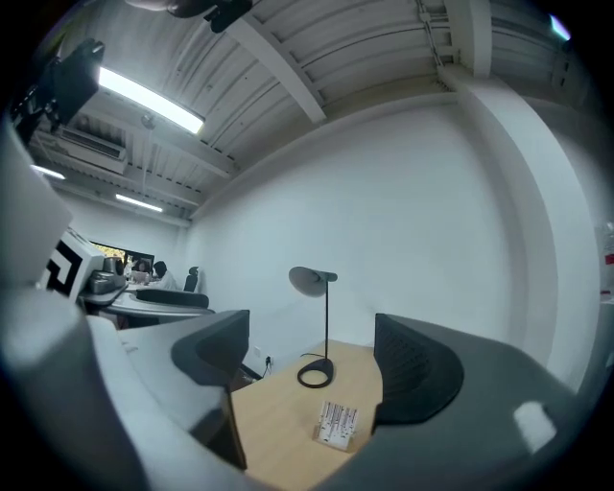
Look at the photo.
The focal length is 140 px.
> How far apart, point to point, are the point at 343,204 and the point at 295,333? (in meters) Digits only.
1.042
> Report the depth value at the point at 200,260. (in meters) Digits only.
2.463
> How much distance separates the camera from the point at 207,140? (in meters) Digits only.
1.617
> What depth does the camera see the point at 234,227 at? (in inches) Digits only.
72.8
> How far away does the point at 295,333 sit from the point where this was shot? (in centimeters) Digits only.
102.6
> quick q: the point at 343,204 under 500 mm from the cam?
no
